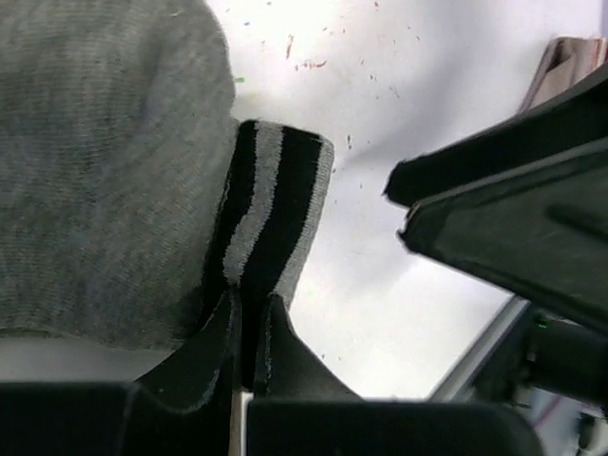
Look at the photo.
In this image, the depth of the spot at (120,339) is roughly 12.5 cm.
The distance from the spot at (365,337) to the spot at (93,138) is 17.5 cm.
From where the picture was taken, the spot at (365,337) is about 24.5 cm away.
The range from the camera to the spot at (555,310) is 13.0 cm.
